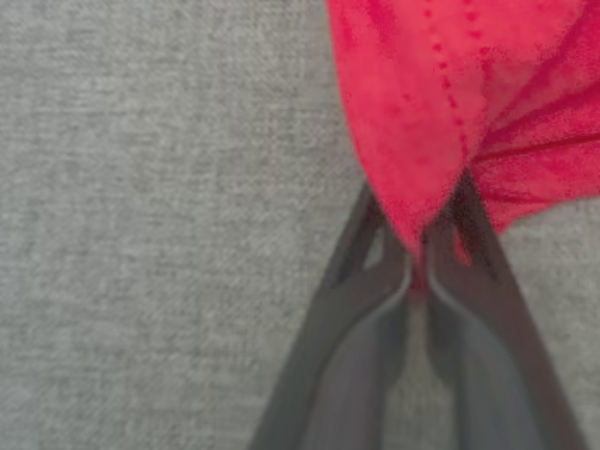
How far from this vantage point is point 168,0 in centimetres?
11.4

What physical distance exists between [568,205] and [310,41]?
0.05 metres

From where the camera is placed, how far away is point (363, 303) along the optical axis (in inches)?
3.11

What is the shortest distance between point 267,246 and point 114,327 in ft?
0.09

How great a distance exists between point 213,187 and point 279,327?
23mm

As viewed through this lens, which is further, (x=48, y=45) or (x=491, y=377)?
(x=48, y=45)

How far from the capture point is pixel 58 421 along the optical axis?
11.1 cm

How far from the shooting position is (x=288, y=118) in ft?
0.34

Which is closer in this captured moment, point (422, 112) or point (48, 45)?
point (422, 112)

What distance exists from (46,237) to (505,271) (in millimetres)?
72

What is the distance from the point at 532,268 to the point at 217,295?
46 millimetres

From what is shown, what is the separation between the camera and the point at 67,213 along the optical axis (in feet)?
0.37

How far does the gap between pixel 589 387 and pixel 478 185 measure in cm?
3.1

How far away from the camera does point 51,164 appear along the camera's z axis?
116mm

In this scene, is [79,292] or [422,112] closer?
[422,112]

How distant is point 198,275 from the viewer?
10.6 cm

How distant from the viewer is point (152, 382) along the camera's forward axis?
0.11 meters

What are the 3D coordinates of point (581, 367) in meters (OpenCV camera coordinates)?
(0.037, 0.019, 0.090)

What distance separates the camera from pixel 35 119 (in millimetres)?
118

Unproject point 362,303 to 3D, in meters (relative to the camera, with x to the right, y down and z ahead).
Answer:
(0.007, 0.009, 0.079)

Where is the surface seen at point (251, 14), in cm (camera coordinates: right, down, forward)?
(-0.8, -3.4, 10.9)
